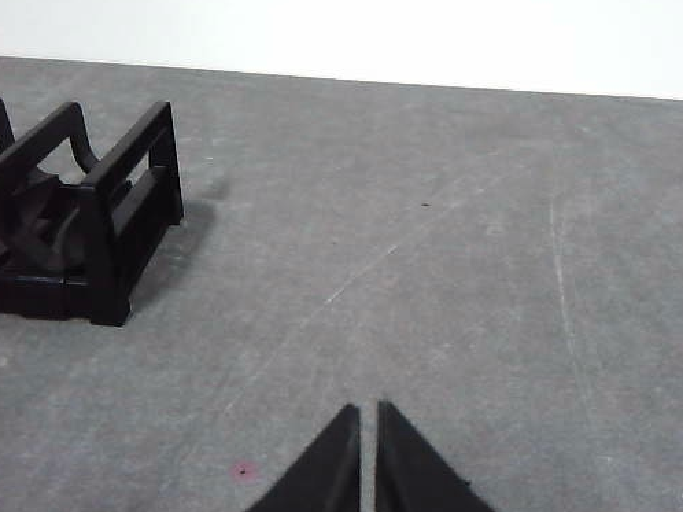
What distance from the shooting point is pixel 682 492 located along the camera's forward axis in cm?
24.9

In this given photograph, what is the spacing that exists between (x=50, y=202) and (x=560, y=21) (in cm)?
53.7

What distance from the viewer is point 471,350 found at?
317 mm

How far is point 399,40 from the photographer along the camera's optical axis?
67.6 cm

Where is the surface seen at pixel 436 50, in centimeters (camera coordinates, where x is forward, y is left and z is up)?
(67.9, -10.4, 22.4)

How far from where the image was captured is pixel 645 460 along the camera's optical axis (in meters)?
0.261

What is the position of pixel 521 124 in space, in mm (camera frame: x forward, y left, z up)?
(613, -179, 131)

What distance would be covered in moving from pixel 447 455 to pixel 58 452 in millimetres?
159

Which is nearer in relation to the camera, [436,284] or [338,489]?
[338,489]

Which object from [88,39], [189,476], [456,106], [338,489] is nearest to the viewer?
[338,489]

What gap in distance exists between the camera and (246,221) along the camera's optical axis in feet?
1.374

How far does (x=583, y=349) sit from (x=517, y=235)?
0.118 metres

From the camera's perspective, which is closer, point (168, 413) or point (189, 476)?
point (189, 476)

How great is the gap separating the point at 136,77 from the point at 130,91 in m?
0.046

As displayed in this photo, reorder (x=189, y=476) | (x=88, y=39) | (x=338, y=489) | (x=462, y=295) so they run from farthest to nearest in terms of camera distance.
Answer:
(x=88, y=39) > (x=462, y=295) > (x=189, y=476) > (x=338, y=489)

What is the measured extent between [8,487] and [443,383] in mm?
187

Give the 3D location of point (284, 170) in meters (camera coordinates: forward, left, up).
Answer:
(0.490, 0.045, 0.067)

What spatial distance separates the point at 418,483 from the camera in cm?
8.7

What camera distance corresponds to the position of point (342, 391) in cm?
28.9

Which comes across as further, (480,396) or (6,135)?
(6,135)

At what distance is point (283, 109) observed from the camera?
1.988ft

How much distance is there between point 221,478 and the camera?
24.5 centimetres

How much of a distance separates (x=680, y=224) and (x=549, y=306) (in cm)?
16.8
